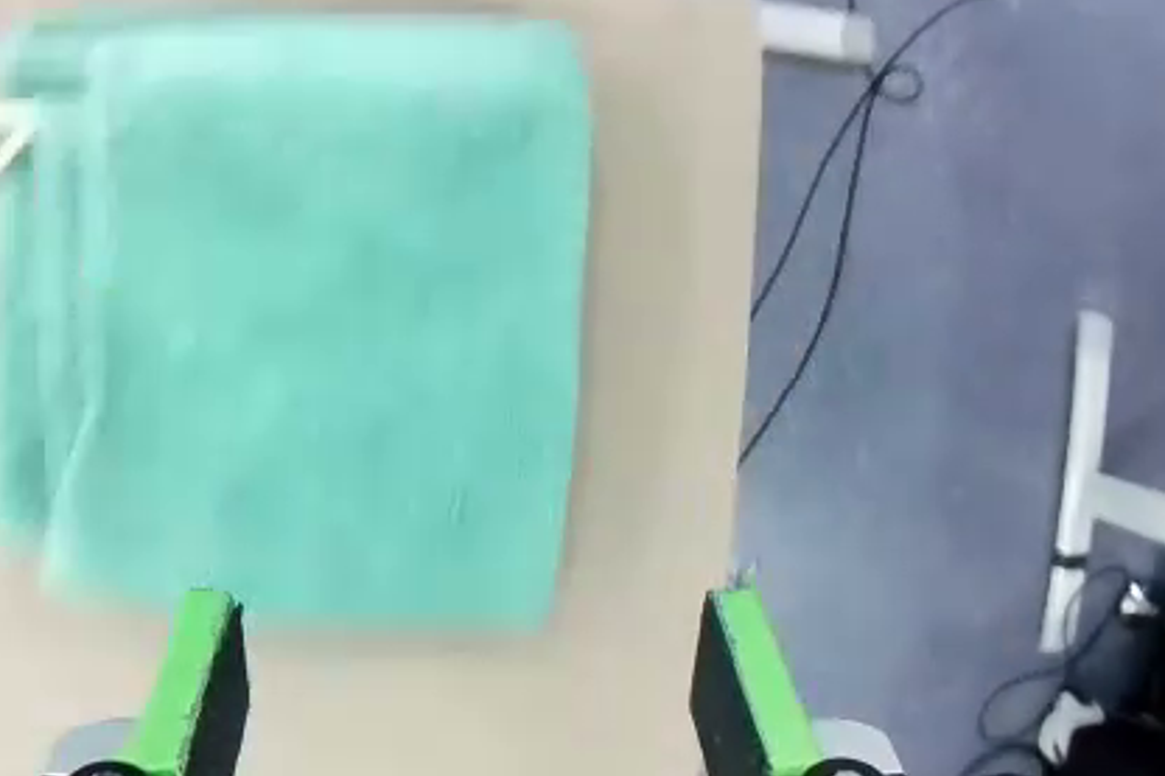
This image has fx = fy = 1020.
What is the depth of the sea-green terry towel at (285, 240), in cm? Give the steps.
Real span ≈ 17.4 cm
Edge pixels: (264, 620), (298, 19)
Span in the image = √((298 - 264)² + (620 - 19)²) = 602 px
Distance from the camera = focal length × real span / span in the image = 1020 × 17.4 / 602 = 29.5 cm
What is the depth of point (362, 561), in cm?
29.1
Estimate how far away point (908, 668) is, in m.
1.295
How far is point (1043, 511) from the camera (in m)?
1.281
